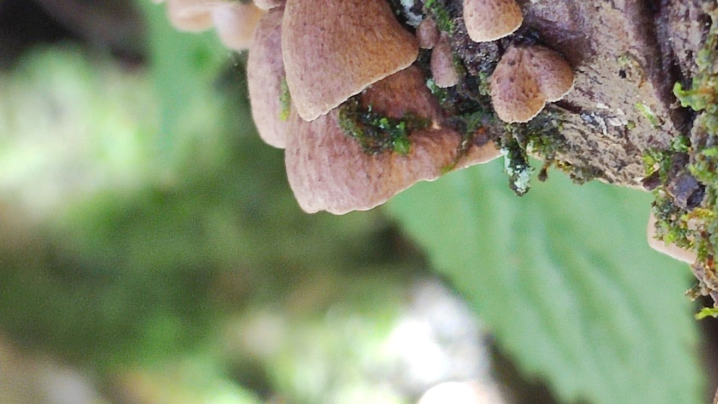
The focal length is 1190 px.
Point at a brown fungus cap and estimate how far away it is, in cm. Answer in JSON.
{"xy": [358, 170], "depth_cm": 13.0}
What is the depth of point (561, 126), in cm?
13.2
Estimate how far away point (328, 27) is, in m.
0.123
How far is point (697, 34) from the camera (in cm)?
11.2
